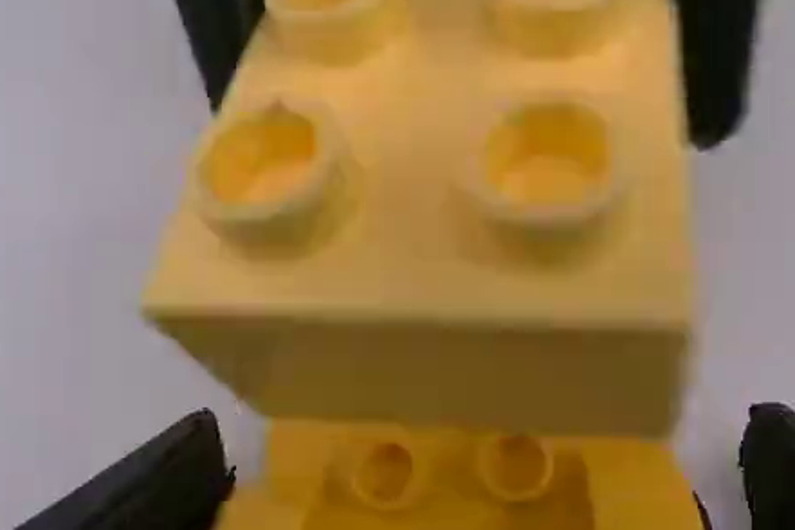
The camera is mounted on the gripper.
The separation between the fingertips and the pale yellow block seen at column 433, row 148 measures 0.060 meters.
